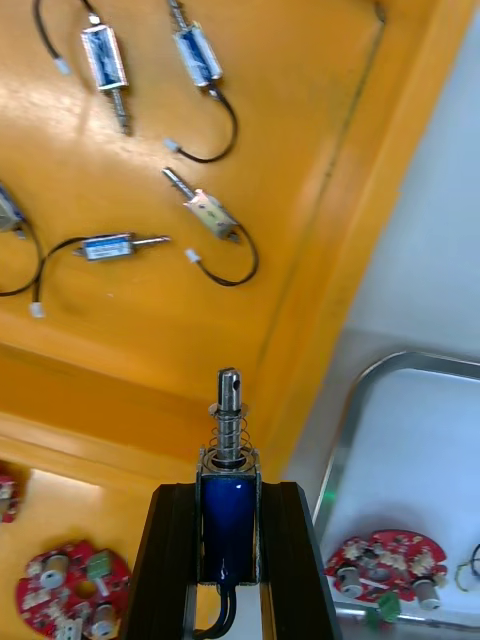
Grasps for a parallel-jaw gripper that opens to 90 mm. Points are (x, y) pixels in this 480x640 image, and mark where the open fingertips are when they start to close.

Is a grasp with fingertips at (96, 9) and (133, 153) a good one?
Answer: Yes

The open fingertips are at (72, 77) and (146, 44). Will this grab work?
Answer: No

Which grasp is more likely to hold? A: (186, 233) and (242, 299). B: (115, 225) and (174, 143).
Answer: A

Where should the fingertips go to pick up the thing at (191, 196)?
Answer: [[172, 261], [238, 194]]

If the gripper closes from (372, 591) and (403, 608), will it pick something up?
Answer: Yes

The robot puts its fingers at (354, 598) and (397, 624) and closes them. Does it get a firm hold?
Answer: No

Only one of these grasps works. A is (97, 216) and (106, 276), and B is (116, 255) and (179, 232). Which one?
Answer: A

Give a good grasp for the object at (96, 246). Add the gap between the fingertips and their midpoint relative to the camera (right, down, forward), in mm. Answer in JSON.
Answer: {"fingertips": [[127, 216], [133, 271]], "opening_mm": 35, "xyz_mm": [-63, -42, 248]}

